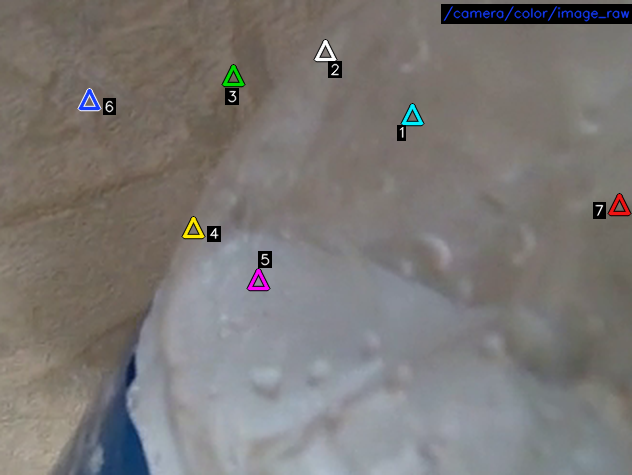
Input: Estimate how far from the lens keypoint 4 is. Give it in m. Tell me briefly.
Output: Looks like 0.081 m.
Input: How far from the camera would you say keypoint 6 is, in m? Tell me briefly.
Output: Approximately 0.081 m.
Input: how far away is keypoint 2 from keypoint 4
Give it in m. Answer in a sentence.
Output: It comes to 0.024 m.
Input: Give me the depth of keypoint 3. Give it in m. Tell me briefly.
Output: Maybe 0.079 m.
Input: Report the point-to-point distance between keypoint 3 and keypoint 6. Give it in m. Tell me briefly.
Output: 0.016 m or so.
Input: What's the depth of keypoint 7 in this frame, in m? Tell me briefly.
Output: Estimated at 0.067 m.
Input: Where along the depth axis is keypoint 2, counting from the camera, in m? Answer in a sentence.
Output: Its depth is about 0.077 m.
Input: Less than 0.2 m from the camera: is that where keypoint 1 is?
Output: Yes.
